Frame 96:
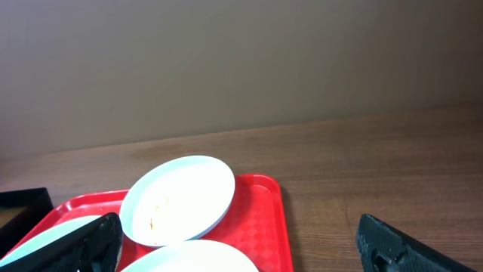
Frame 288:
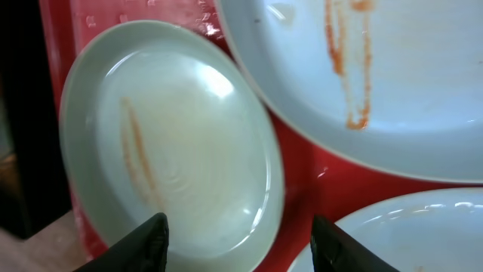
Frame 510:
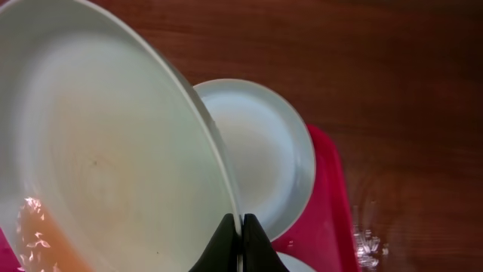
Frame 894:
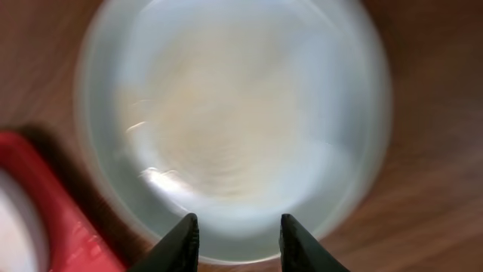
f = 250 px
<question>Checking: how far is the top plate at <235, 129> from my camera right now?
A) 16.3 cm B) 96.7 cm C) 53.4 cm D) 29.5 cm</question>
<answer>A)</answer>
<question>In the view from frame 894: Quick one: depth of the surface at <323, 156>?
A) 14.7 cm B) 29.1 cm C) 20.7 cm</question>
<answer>A)</answer>
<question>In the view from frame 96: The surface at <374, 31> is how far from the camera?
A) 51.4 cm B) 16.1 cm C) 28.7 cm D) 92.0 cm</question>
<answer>A)</answer>
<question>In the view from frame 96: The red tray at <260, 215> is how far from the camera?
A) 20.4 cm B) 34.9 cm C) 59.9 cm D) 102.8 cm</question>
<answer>B)</answer>
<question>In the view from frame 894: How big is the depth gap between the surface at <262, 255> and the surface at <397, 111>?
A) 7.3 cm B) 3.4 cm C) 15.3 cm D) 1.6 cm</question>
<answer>B)</answer>
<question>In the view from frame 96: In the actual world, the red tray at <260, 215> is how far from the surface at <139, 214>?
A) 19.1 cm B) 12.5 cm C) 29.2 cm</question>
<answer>A)</answer>
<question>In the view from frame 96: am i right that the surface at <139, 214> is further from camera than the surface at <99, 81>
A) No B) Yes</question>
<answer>A)</answer>
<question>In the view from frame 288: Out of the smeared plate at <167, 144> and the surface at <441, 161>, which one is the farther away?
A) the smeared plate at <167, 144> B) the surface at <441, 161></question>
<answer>A)</answer>
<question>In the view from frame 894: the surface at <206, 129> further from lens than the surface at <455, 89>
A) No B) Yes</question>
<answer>B)</answer>
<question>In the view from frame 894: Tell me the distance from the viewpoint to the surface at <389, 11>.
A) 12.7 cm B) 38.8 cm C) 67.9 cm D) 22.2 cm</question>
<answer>A)</answer>
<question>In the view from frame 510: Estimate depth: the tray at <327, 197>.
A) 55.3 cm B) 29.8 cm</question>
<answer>B)</answer>
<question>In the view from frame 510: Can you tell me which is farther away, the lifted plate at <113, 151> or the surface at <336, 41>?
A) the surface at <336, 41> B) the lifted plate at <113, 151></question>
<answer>A)</answer>
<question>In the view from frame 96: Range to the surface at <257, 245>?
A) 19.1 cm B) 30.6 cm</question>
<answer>B)</answer>
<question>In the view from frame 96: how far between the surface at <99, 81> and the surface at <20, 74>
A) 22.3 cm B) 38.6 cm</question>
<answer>A)</answer>
